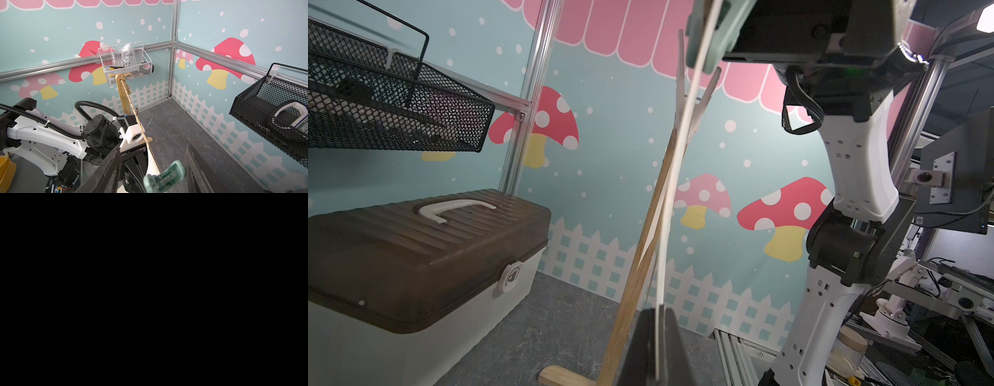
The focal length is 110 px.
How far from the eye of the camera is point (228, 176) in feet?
1.658

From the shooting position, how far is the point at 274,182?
46.0 centimetres

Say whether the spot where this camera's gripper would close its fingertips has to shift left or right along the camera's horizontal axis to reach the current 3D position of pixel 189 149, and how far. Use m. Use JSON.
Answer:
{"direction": "right", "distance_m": 0.028}

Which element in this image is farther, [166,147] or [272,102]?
[166,147]

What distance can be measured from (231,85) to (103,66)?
0.614 m

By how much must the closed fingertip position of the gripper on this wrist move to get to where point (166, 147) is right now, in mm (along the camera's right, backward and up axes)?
(82, -520, -238)

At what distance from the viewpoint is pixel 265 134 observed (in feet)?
0.968

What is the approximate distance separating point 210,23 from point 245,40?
172 mm

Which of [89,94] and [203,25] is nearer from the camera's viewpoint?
[203,25]

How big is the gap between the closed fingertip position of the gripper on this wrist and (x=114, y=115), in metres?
0.189

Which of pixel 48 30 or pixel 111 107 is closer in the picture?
pixel 48 30

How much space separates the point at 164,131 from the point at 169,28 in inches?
24.52

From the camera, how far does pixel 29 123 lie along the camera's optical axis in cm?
26.7

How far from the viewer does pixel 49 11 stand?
0.433 m

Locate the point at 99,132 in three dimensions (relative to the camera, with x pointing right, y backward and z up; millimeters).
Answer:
(-134, -278, -92)

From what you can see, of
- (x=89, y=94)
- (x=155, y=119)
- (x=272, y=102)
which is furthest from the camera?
(x=155, y=119)

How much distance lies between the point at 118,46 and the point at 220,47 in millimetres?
506

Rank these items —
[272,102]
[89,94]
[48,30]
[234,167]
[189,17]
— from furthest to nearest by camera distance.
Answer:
[89,94] > [189,17] > [234,167] > [48,30] > [272,102]

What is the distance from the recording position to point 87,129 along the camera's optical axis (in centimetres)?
28.4

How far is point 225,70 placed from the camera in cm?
51.7

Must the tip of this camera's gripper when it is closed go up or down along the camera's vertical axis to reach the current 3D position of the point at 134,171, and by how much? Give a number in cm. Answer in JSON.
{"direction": "down", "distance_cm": 9.4}

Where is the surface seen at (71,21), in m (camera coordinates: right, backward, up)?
(-0.355, -0.477, 0.297)

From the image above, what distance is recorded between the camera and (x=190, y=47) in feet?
2.080

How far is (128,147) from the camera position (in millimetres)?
241

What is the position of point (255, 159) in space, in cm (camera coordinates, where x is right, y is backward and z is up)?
(48.6, -50.3, -28.7)

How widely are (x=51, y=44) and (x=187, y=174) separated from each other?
0.675 metres

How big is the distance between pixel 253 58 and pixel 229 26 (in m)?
0.153
